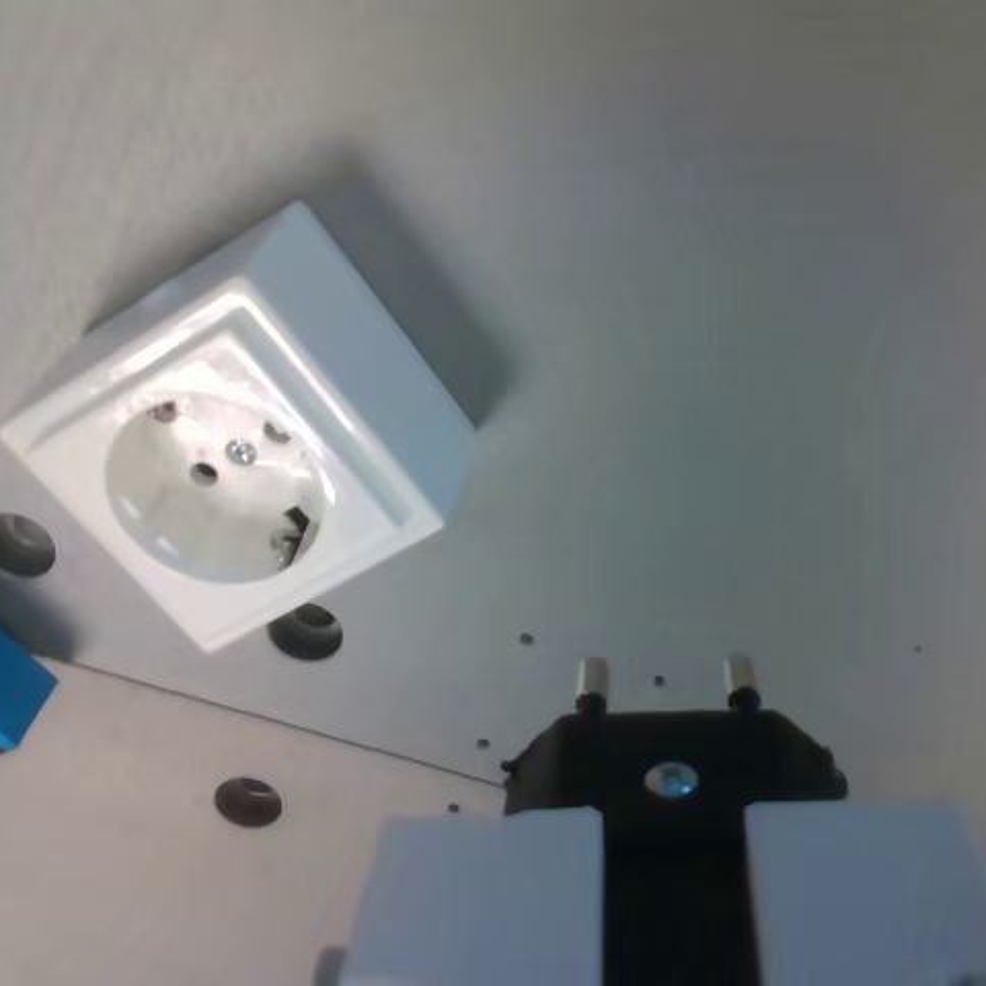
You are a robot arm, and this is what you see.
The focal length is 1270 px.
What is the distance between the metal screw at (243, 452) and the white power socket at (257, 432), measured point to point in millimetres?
~6 millimetres
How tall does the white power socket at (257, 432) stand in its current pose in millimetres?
~51 millimetres
